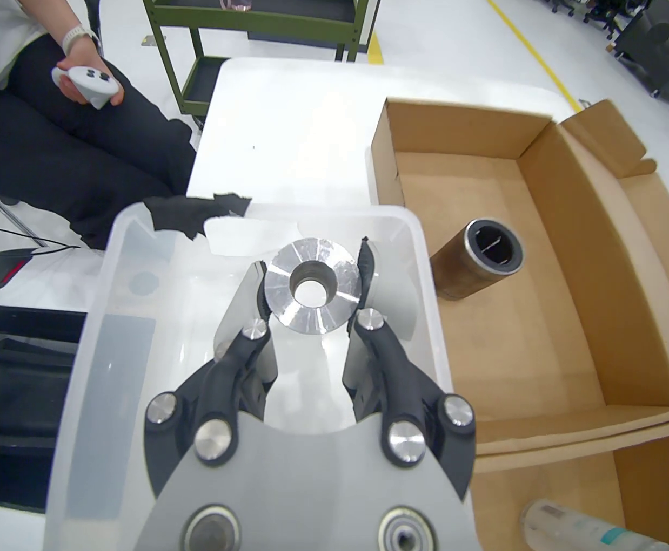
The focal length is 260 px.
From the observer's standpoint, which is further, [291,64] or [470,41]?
[470,41]

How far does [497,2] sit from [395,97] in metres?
3.357

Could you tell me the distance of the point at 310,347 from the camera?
0.229 meters

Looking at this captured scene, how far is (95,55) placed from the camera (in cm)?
35.5

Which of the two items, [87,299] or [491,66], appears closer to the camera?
[87,299]

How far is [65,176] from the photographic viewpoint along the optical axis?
1.185 ft

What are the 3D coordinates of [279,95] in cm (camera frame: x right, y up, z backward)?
(-8.0, 25.8, -34.7)

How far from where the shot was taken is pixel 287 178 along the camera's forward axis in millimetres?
294

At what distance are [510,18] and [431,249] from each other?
124.63 inches

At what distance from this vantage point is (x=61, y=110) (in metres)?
0.369

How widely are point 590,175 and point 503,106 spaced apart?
214 mm

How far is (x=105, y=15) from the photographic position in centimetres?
134.2

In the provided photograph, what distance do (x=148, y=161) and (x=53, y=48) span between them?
0.245 m

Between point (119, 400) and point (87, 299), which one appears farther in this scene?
point (87, 299)

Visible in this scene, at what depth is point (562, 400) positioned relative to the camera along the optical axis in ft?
0.765

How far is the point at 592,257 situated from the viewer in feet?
0.829

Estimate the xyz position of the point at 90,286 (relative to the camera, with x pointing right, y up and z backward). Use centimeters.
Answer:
(-45.2, -2.2, -43.7)

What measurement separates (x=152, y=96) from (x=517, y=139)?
1.558 metres

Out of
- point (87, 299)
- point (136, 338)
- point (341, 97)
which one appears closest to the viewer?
point (136, 338)

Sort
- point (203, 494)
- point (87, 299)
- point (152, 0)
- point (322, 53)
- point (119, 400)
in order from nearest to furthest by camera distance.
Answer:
point (203, 494), point (119, 400), point (87, 299), point (152, 0), point (322, 53)

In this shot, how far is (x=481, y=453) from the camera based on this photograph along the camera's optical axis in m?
0.154

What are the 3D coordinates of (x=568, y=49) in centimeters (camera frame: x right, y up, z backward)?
(198.3, 188.9, -191.1)

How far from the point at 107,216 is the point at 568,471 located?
2.236 ft
